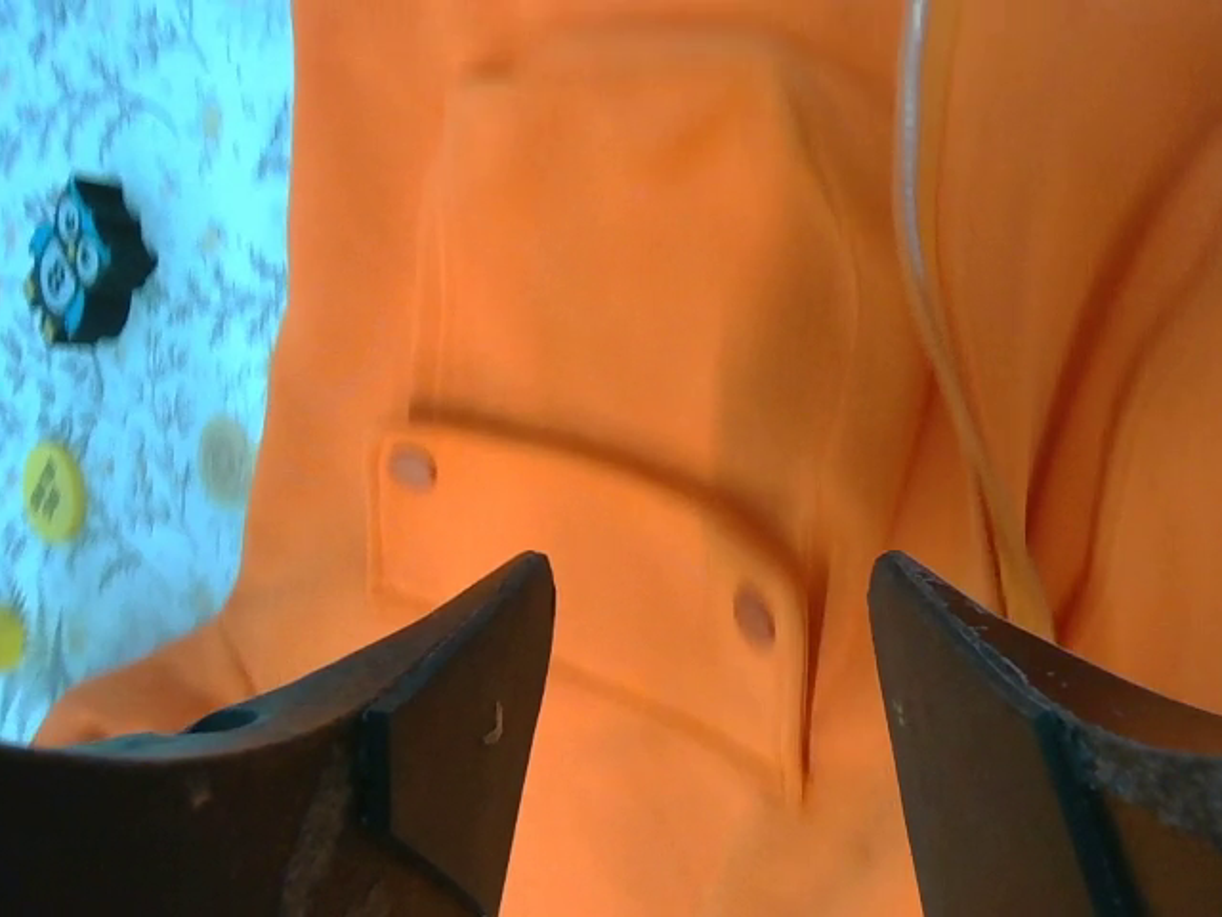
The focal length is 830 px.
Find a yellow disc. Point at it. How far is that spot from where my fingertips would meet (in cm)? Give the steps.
Where the fingertips would meet: pixel (709, 569), depth ≈ 14.9 cm
Yellow disc: pixel (50, 486), depth ≈ 40.2 cm
Forward = object depth - fingertip depth = 40.2 - 14.9 = 25.3 cm
Right of the fingertips ≈ -32.7 cm
Down from the fingertips ≈ -0.9 cm
Total distance = √(forward² + right² + down²) = √(25.3² + (-32.7)² + (-0.9)²) = 41.4 cm
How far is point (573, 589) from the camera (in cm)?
24.6
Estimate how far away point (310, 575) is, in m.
0.300
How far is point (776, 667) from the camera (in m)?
0.209
